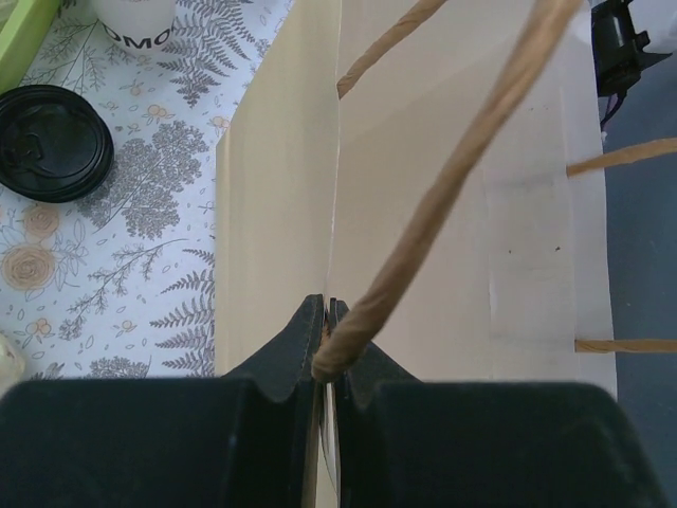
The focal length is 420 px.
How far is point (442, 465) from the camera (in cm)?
2.9
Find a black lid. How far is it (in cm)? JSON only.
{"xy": [55, 140], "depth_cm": 33.9}
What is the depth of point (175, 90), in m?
0.405
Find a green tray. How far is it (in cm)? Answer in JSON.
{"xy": [26, 26], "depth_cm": 31.1}
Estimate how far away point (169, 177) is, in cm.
39.2
